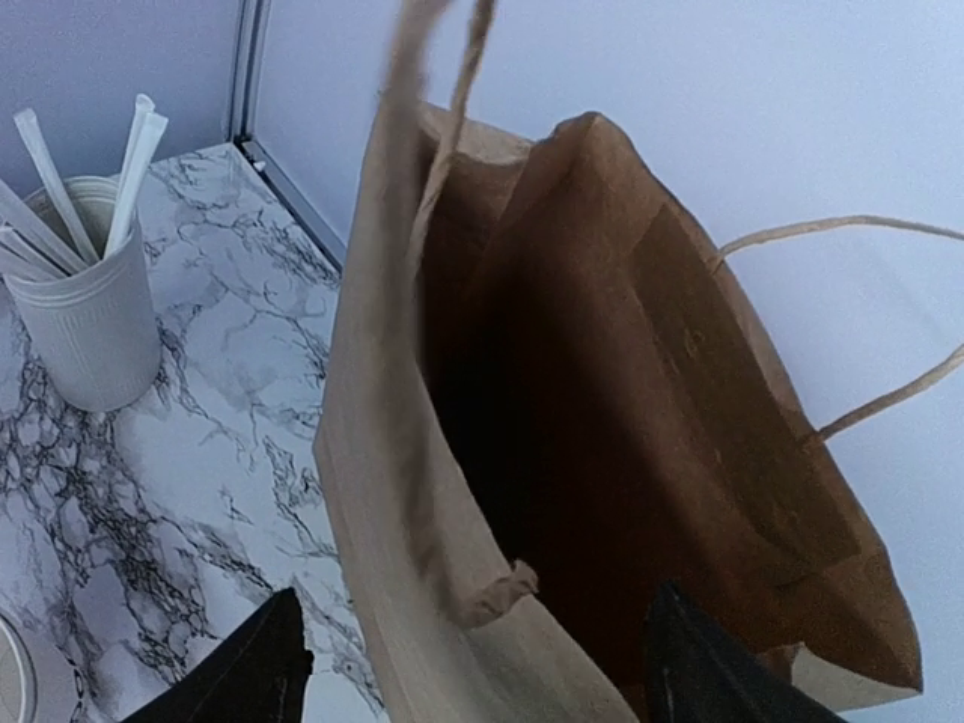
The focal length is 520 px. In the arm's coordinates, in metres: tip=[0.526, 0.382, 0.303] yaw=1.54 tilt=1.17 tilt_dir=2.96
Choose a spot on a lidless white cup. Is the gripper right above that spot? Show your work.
Lidless white cup: at (88, 320)
Spot straight below the gripper: (332, 684)
Error right in the image ~ -0.204 m
Error up in the image ~ 0.176 m
Image right, in the arm's axes = (cos(yaw), sin(yaw)) = (cos(1.54), sin(1.54)) = (0.031, 1.000)
Image up, in the arm's axes = (-sin(yaw), cos(yaw)) = (-1.000, 0.031)
Move = error right * image right + error up * image up = -0.204 * (0.031, 1.000) + 0.176 * (-1.000, 0.031) = (-0.182, -0.199) m
Target = tip + move = (0.526, 0.382) + (-0.182, -0.199) = (0.344, 0.183) m
Distance to move = sqrt((-0.182)**2 + (-0.199)**2) = 0.270 m
Lined up (within 0.02 m)? 0.270 >= 0.02, so no
